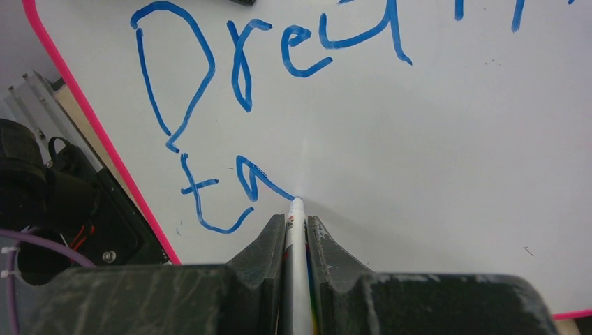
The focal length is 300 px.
What's the distance to the point at (x=411, y=39) from the camera position in centimetres? Format: JSON
=> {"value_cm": 14.6}
what is distance of the point at (x=31, y=157) to the camera
I need it in centimetres. Format: JSON
=> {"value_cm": 27.3}
Can you tell how far the point at (x=65, y=54) is from the camera in centimetres? Format: JSON
=> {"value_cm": 15.6}
Camera distance of the point at (x=271, y=203) in centimetres? Format: JSON
=> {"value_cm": 18.9}
Please verify whether the lens is less than 6.9 centimeters from the point at (x=319, y=104). Format: JSON
=> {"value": false}
Looking at this photo, what's the depth of the point at (x=463, y=155) in centimetres? Format: JSON
=> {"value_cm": 16.8}
Give the depth of the point at (x=194, y=82) relative to the camera. I need it in centimetres. Format: JSON
=> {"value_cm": 16.0}
